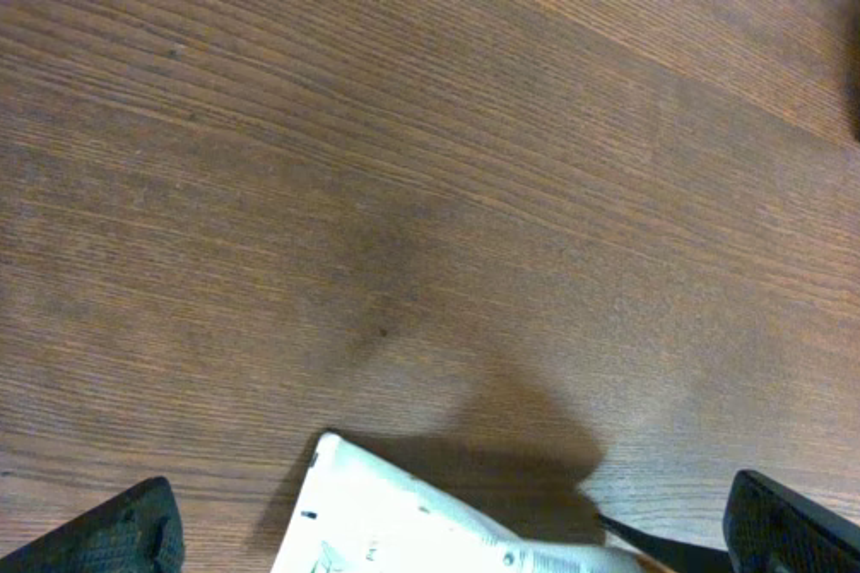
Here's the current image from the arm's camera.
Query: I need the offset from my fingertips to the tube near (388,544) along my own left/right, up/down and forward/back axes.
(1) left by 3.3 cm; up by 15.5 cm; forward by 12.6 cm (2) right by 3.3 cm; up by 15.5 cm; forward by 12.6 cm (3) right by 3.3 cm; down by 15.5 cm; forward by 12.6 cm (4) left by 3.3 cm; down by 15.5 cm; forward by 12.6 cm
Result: (4)
